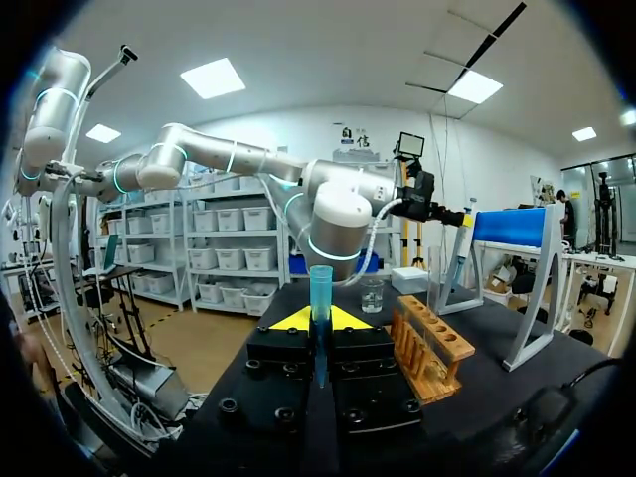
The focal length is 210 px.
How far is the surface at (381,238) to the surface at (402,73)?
200 centimetres

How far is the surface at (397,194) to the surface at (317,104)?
266 centimetres

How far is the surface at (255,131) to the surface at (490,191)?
362 centimetres

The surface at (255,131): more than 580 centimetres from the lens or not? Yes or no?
no

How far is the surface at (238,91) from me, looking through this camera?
199 centimetres

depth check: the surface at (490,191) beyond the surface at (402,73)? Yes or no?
yes

